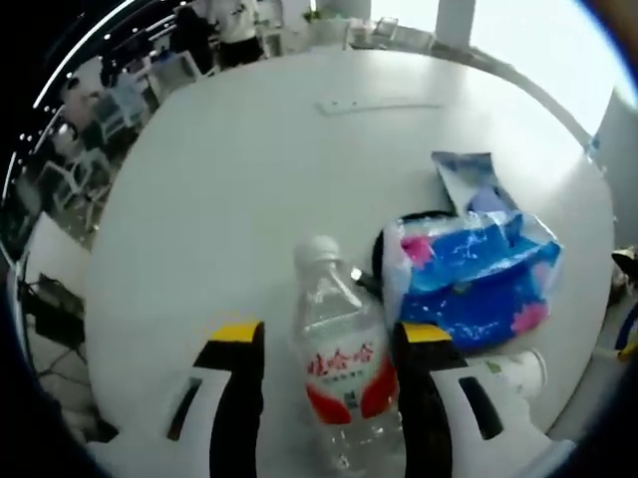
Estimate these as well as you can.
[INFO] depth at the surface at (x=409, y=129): 27 cm.
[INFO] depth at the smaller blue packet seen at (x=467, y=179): 20 cm.
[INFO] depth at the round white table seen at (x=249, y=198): 21 cm.
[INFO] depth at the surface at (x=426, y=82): 42 cm.
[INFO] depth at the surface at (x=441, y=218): 16 cm.
